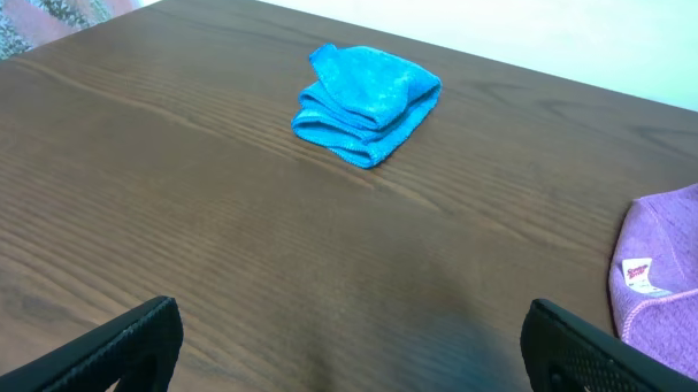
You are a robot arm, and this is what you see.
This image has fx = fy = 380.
> Relative to the tag at pixel [636, 266], which way, right or left in the camera view, is the gripper's sideways misalignment?
left
> Does the right side of the frame lie nearer to the lilac cloth at pixel [664, 323] than the left side does?
yes
> If a marble started at the tag at pixel [636, 266] and rolled straight toward the left edge of the photo, would it cross the photo's centre line?
yes
